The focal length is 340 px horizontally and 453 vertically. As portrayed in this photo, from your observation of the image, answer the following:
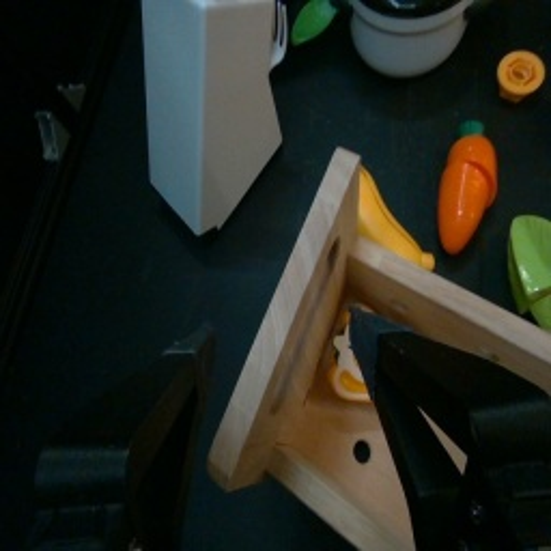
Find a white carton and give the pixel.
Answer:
[209, 108]

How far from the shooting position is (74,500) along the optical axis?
6.8 centimetres

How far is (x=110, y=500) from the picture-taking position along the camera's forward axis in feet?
0.224

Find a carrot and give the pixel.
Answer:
(465,184)

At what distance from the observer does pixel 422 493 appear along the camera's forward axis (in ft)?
0.329

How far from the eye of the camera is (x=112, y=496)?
0.223 feet

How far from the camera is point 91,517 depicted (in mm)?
68
